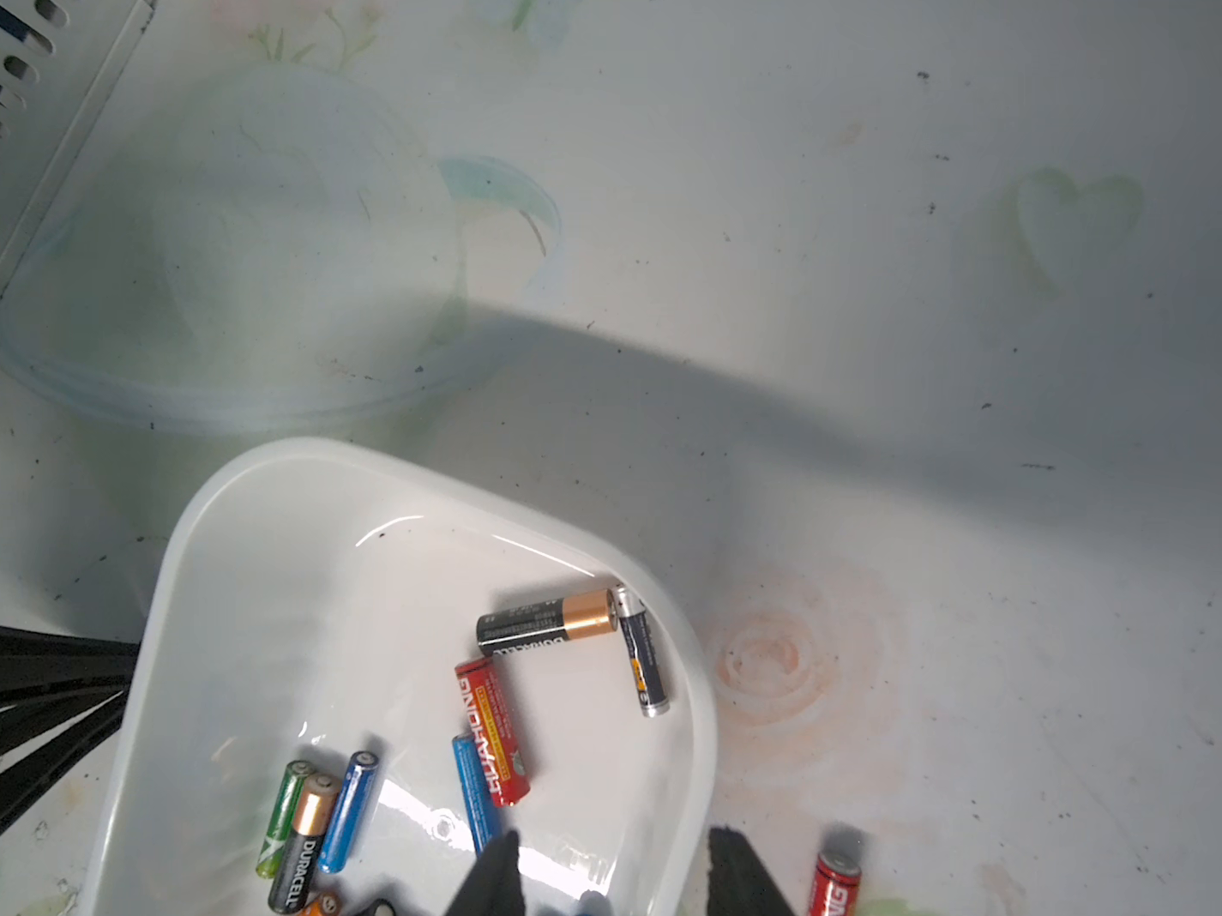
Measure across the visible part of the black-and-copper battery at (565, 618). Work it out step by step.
Real span ≈ 5.0 cm
Edges: (477, 635), (614, 609)
Span in pixels = √((614 − 477)² + (635 − 609)²) = 139 px
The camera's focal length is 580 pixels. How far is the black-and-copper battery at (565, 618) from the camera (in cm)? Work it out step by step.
Distance from the camera = focal length × real span ÷ span in pixels = 580 × 5.0 ÷ 139 = 20.9 cm
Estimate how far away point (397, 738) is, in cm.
22.7
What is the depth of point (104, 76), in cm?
23.4
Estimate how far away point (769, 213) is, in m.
0.198
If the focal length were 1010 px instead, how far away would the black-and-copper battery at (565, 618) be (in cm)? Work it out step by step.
Distance from the camera = focal length × real span ÷ span in pixels = 1010 × 5.0 ÷ 139 = 36.3 cm
